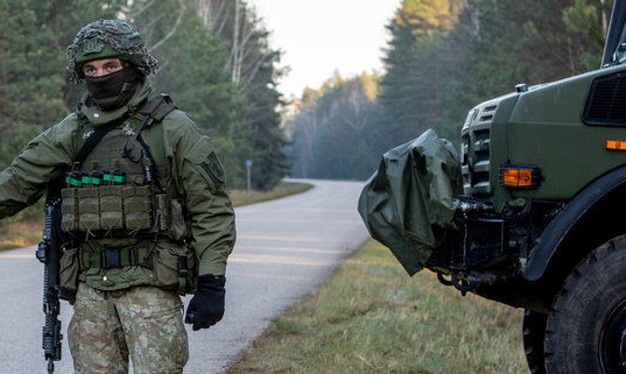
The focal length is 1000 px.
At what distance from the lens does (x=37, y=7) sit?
1084 inches

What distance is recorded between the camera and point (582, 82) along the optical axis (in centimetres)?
560

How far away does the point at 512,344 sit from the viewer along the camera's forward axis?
9.05 metres

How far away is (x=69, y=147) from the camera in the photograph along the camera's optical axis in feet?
13.3

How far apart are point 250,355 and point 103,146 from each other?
4931 mm

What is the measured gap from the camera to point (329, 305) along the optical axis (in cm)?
1133

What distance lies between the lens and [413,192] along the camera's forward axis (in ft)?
18.9

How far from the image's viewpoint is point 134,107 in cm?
399

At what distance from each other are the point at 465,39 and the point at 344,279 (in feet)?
156

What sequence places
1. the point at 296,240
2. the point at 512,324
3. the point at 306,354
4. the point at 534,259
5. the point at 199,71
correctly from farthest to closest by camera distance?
the point at 199,71, the point at 296,240, the point at 512,324, the point at 306,354, the point at 534,259

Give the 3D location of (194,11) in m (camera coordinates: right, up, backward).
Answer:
(-5.67, 8.37, -47.81)

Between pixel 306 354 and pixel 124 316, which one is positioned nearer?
pixel 124 316

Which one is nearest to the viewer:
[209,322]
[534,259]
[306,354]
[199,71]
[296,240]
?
[209,322]

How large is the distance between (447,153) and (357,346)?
3333 mm

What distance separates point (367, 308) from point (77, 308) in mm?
7484

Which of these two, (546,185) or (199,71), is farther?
(199,71)

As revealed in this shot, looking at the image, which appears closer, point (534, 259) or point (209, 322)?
point (209, 322)

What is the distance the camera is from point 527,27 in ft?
78.8

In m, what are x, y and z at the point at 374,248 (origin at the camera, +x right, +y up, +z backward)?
(1.22, -1.23, -20.10)

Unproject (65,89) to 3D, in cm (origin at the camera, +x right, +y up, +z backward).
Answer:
(-720, 286, -2890)

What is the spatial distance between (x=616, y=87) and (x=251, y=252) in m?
13.9

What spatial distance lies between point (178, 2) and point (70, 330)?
44080 millimetres

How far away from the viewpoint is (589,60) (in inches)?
558
